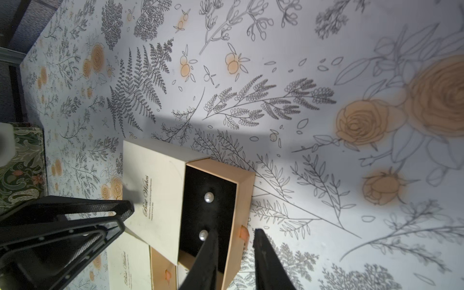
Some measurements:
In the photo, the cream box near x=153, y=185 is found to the left of the gripper.
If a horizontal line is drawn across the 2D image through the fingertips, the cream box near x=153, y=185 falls above it.
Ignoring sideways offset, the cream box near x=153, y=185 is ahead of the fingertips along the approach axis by 55 millimeters.
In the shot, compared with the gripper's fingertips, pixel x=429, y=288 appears lower.
